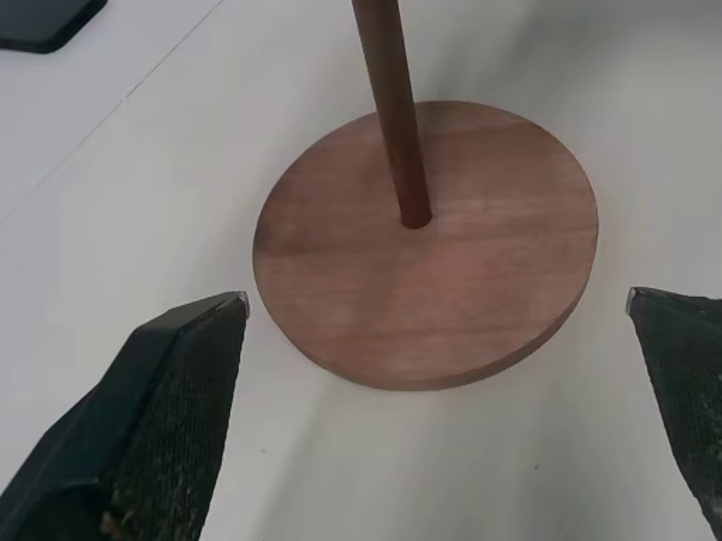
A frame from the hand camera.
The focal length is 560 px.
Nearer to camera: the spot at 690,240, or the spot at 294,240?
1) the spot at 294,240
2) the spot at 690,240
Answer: 2
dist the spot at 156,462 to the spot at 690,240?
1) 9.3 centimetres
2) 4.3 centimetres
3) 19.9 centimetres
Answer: 3
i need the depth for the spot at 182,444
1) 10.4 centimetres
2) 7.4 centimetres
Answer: 2
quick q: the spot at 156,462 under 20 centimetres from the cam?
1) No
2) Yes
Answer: 2
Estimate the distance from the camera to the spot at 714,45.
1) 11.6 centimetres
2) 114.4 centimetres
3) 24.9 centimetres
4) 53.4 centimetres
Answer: 3
